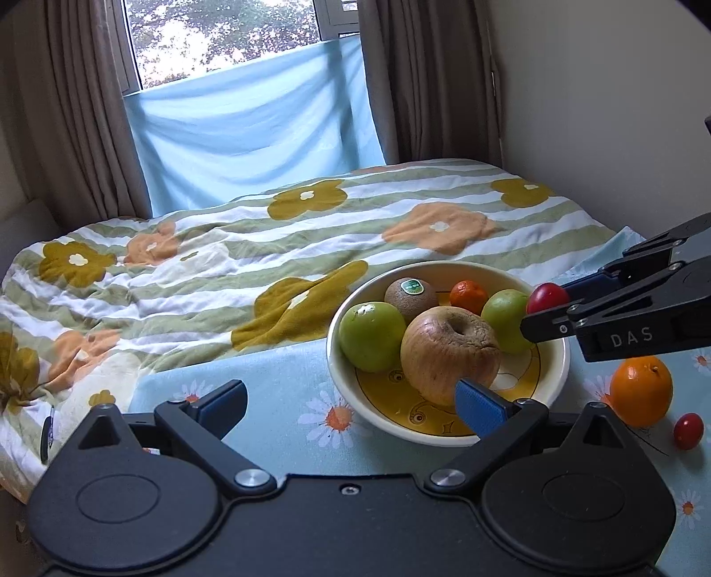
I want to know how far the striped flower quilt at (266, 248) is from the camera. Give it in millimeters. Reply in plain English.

The depth of the striped flower quilt at (266, 248) is 867 mm.

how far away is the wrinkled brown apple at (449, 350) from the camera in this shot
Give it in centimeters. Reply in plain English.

The camera sees the wrinkled brown apple at (449, 350) at a depth of 20.1 cm.

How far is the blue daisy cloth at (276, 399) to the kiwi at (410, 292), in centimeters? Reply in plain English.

distance from the blue daisy cloth at (276, 399) to the kiwi at (410, 292) is roughly 15.0 cm

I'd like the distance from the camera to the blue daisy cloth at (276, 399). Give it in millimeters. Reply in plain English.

Measured from the camera, the blue daisy cloth at (276, 399) is 274 mm away.

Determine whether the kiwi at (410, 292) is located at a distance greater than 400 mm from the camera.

no

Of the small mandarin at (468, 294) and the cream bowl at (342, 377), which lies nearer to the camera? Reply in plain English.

The small mandarin at (468, 294) and the cream bowl at (342, 377) differ in depth, and the closer of them is the cream bowl.

